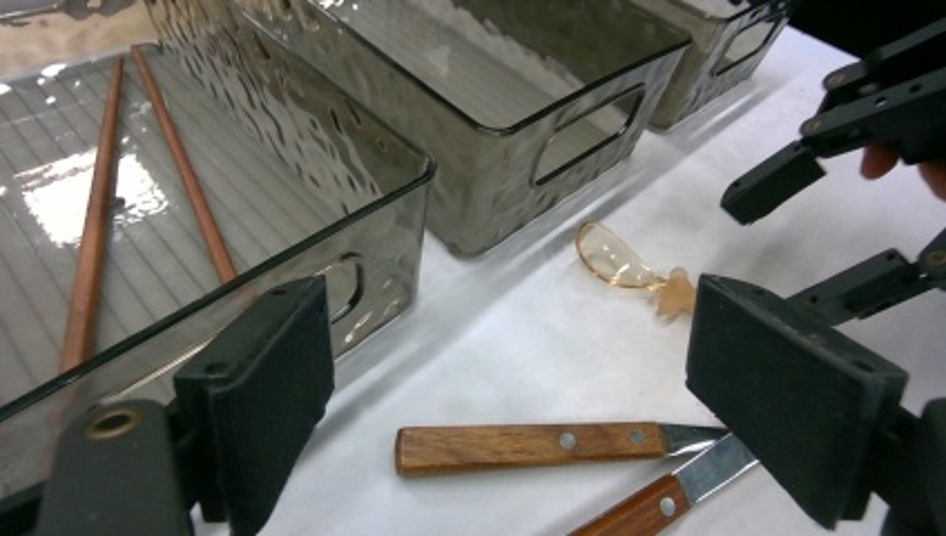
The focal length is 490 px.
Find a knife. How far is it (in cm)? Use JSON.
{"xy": [436, 450], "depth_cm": 16.9}
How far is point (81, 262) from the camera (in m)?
0.194
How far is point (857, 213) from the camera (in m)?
0.304
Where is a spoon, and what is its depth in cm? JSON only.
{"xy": [612, 262], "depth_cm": 24.8}
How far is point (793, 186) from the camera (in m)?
0.217
